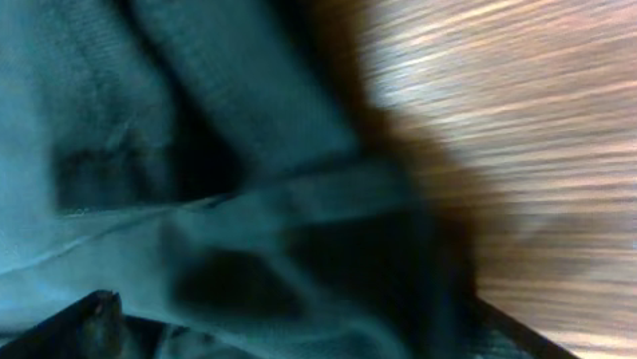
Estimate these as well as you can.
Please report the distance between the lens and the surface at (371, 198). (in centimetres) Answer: 8.5
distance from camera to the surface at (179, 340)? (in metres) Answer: 0.122
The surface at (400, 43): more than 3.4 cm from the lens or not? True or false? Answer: True.
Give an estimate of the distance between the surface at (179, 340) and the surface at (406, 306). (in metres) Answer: 0.069
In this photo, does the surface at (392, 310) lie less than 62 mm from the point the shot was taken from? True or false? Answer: False.
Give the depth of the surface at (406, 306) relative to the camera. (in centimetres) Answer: 8.7
